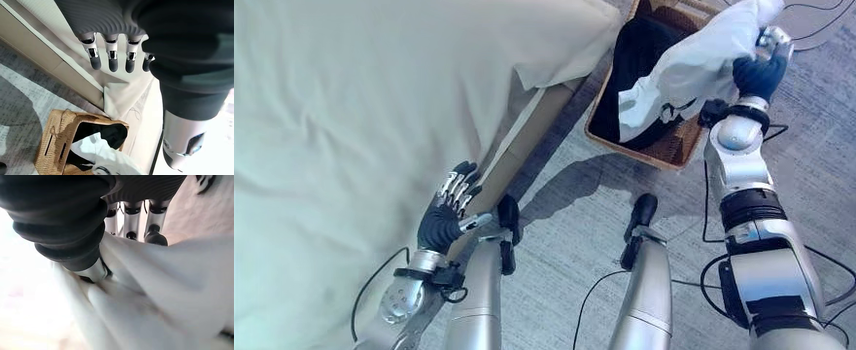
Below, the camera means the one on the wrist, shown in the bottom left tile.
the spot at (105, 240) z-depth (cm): 7.5
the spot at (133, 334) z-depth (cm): 7.3
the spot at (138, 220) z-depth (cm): 12.9
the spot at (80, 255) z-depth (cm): 6.0
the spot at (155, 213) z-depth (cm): 11.5
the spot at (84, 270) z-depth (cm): 7.5
